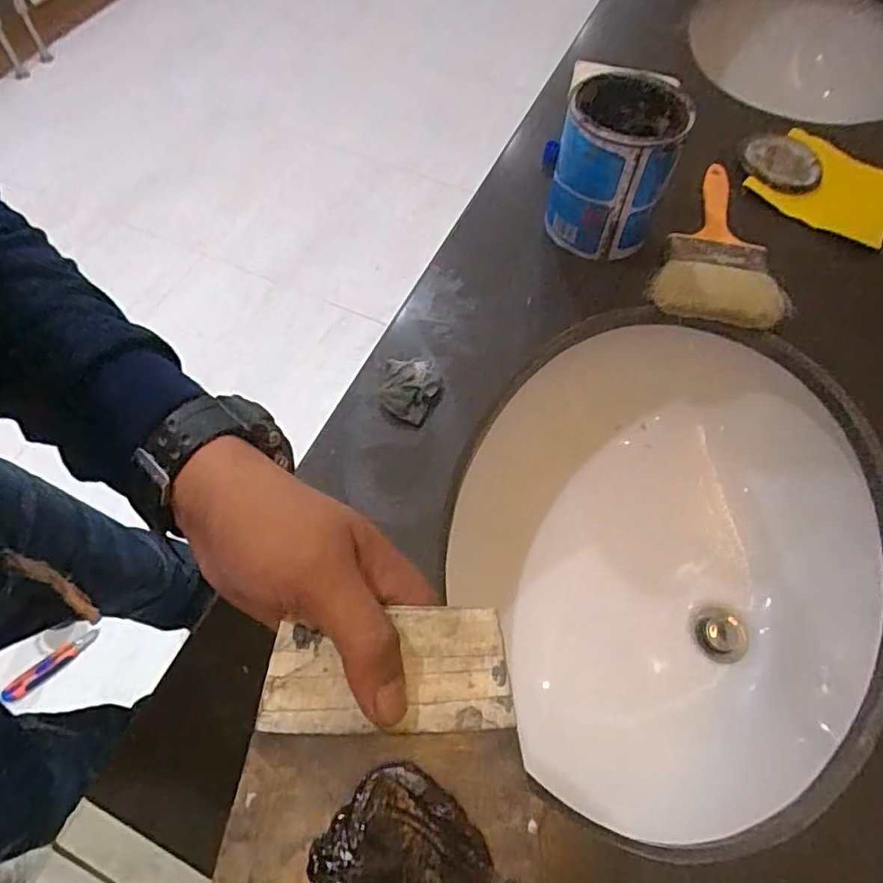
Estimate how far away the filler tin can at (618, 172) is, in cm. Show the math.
Edges: (649, 72), (580, 258)
Actual size ≈ 19.2 cm
Apparent size = √((649 − 580)² + (258 − 72)²) = 198 px
Focal length ≈ 580 px
Distance from the camera = focal length × actual size / apparent size = 580 × 19.2 / 198 = 56.2 cm
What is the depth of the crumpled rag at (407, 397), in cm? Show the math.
Edges: (415, 357), (415, 428)
Actual size ≈ 6.1 cm
Apparent size = 428 − 357 = 71 px
Distance from the camera = focal length × actual size / apparent size = 580 × 6.1 / 71 = 49.8 cm
